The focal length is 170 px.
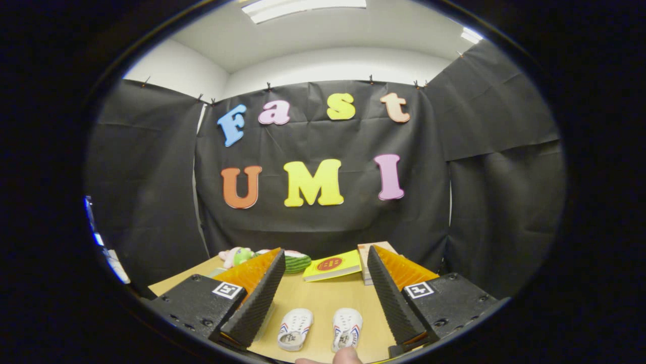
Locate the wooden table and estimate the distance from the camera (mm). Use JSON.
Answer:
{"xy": [323, 298], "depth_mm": 503}

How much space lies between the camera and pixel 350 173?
3.294 ft

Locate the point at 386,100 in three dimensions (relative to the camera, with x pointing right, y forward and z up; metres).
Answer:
(0.442, 1.016, 0.749)

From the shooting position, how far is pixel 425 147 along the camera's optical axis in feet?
3.17

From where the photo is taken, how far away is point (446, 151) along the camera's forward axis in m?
0.91

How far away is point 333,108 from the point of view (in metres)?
1.04

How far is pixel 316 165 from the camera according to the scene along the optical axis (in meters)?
1.02

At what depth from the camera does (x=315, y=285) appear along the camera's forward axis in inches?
23.82

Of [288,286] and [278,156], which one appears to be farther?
[278,156]

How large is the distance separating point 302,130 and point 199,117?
101.1 centimetres

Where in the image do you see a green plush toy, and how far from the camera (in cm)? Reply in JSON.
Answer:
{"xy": [242, 255], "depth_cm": 73.2}

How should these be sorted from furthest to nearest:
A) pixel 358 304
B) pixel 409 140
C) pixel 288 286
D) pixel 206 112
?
pixel 206 112, pixel 409 140, pixel 288 286, pixel 358 304

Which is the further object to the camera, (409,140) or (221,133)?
(221,133)

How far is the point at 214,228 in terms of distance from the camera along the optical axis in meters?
1.02

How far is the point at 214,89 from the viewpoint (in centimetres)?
117.3

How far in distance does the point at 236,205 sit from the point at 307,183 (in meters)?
0.53

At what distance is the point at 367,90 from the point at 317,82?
403mm

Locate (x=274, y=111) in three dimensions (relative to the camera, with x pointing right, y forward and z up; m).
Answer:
(-0.393, 1.065, 0.657)

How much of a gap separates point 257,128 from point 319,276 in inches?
45.26

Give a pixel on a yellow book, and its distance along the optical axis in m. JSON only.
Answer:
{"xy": [333, 265], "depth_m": 0.673}
